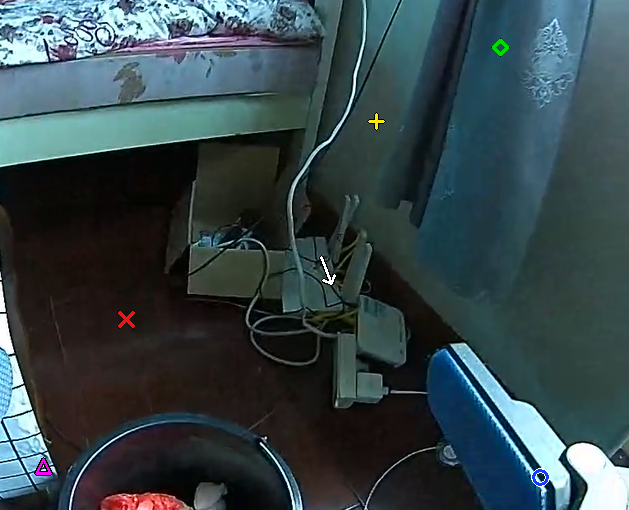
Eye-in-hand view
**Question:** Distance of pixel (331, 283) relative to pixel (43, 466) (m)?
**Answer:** 0.706 m

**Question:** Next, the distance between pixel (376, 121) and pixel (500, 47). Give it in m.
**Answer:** 0.478 m

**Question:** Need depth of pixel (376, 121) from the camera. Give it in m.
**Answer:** 1.023 m

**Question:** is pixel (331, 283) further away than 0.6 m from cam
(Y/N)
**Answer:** Y

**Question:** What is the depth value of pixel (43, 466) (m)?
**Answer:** 0.431 m

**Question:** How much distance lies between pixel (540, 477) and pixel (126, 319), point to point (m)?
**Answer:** 0.933 m

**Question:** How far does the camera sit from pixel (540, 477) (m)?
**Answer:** 0.074 m

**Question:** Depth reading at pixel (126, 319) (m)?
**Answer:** 0.915 m

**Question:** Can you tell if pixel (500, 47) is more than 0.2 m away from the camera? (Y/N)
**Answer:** Y

